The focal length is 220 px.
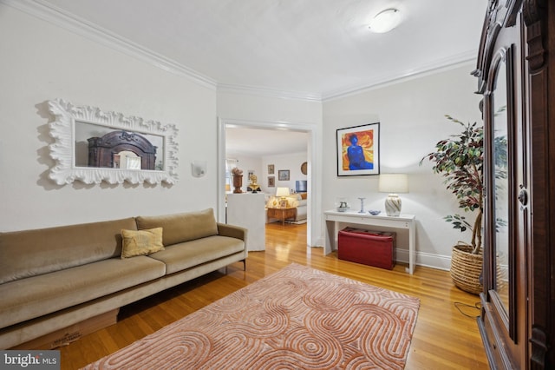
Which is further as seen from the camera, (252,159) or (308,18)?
(252,159)

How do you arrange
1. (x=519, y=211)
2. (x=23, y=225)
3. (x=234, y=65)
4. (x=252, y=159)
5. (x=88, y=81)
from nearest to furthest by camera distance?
(x=519, y=211) < (x=23, y=225) < (x=88, y=81) < (x=234, y=65) < (x=252, y=159)

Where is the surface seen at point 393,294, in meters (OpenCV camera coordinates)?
(1.22, 1.15, 2.36)

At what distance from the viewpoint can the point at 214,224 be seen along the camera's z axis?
3.24m

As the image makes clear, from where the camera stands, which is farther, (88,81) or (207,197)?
(207,197)

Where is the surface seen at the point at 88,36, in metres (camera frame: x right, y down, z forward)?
(-1.97, -1.55, 2.34)

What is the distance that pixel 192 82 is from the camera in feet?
10.9

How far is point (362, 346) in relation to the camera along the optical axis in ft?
5.31

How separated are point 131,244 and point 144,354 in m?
1.08

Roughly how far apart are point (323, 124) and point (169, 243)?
3.17 m

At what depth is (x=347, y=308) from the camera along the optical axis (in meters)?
2.10

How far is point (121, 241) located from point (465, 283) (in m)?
3.65

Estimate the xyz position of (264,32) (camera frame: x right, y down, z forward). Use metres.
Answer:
(-0.14, -1.65, 2.43)

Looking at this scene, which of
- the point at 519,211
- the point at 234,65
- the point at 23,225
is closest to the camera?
the point at 519,211

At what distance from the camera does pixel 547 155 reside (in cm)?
69

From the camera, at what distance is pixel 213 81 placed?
140 inches

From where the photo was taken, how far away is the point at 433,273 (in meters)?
2.92

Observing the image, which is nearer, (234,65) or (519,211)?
(519,211)

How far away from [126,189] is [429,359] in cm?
322

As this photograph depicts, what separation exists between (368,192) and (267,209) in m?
3.50

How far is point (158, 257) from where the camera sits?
226 cm

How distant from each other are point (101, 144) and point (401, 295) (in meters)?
3.56

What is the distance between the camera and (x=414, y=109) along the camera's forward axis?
3.24 metres
